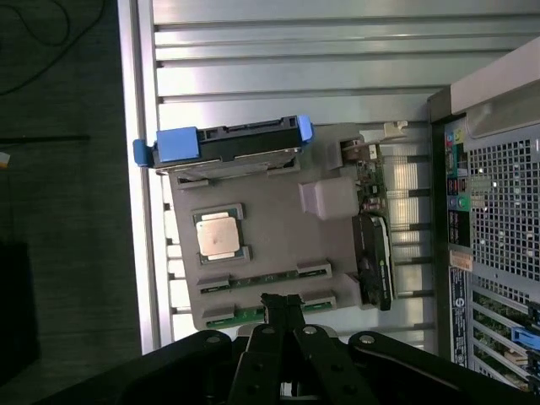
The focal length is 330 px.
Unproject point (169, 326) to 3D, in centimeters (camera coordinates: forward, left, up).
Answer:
(37.7, 11.4, -13.8)

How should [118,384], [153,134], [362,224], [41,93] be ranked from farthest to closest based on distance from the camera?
1. [41,93]
2. [153,134]
3. [362,224]
4. [118,384]

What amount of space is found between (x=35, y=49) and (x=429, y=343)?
1.496m

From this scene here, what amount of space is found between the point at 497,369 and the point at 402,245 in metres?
0.152

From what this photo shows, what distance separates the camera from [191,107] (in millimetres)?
373

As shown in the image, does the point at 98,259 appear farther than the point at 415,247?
Yes

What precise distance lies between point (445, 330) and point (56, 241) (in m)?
1.278

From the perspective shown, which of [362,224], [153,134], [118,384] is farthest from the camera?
[153,134]

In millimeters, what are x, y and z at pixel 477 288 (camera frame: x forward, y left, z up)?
(356, -225, -89)

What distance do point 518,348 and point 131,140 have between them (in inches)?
16.95

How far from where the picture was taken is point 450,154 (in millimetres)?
356

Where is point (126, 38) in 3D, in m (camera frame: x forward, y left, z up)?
(0.364, 0.158, 0.186)

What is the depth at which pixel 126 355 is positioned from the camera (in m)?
1.218

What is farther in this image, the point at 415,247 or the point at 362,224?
the point at 415,247

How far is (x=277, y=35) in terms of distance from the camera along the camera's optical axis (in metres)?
0.376

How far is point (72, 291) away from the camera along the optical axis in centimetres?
120.5

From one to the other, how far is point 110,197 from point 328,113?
3.416ft

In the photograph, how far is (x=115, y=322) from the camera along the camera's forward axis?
47.72 inches

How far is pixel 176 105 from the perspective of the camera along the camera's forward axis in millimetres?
372

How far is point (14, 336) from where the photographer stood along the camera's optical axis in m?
1.204

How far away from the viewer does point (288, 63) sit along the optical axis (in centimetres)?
37.8

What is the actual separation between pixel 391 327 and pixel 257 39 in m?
0.369
